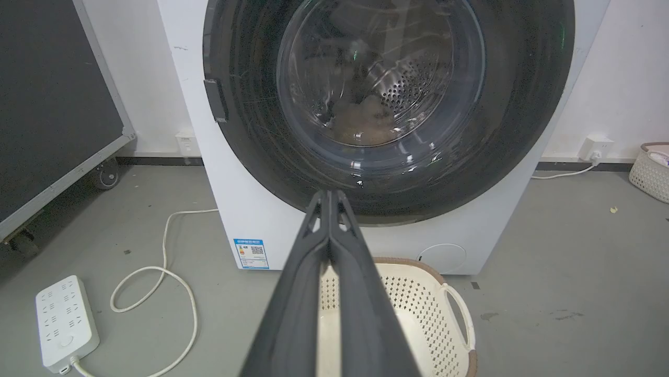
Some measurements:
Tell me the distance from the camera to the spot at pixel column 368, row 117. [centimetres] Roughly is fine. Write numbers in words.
Forty-six centimetres
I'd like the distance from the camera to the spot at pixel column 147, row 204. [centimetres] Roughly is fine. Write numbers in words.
Ninety-two centimetres
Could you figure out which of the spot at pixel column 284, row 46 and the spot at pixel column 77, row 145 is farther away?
The spot at pixel column 77, row 145
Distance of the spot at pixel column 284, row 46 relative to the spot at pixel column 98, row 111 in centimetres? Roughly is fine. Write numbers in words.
Ninety-three centimetres
